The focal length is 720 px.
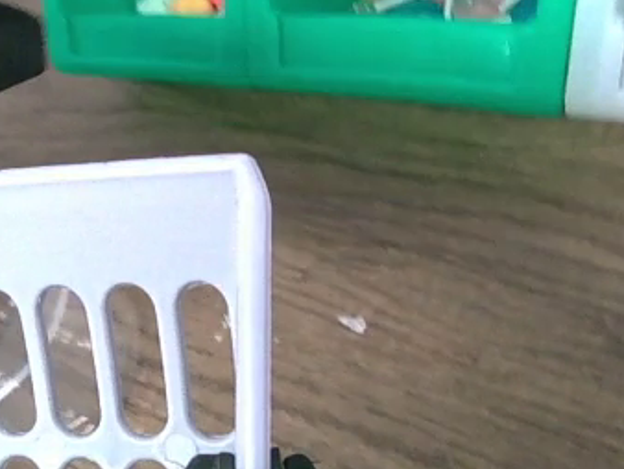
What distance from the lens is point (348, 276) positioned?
26.7cm

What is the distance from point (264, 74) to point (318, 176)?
46 mm

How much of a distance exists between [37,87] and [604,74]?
300 millimetres

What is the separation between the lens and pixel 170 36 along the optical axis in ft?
1.011

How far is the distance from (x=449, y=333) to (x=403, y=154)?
0.079 m

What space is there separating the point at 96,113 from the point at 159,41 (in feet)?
0.241

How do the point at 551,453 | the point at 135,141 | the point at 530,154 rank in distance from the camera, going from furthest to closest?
the point at 135,141 → the point at 530,154 → the point at 551,453

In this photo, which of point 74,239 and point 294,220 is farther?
point 294,220

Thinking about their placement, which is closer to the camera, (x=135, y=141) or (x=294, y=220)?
(x=294, y=220)

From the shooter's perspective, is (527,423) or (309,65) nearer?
(527,423)

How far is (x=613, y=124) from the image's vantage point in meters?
0.264

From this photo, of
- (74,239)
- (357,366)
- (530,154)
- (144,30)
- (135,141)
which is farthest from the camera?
(135,141)

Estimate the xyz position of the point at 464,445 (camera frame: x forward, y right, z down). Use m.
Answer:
(0.222, 0.045, 0.064)

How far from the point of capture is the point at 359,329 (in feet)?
0.832

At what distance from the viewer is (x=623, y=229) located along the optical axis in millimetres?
242

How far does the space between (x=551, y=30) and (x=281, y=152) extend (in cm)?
12.0

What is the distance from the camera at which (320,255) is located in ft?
0.901

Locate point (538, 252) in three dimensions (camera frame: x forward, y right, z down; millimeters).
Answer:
(248, 74, 6)

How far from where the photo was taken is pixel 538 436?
0.711 feet

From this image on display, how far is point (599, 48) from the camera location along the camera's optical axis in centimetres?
22.6

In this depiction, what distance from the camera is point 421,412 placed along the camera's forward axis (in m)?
0.231

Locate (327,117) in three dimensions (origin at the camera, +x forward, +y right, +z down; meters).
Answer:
(0.311, 0.006, -0.050)

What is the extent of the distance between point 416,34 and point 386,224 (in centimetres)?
6.9
